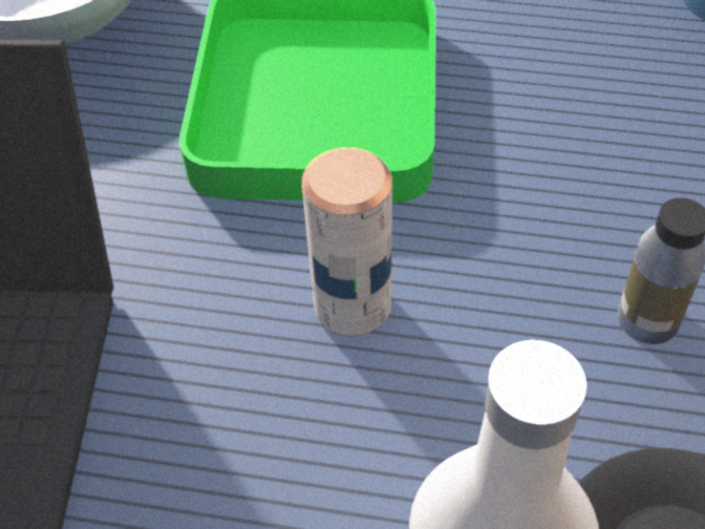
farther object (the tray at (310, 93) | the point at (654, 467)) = The tray at (310, 93).
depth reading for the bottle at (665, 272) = 621 mm.
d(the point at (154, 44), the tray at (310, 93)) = 151 mm.
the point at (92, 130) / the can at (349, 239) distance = 310 mm.
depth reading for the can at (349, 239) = 605 mm.
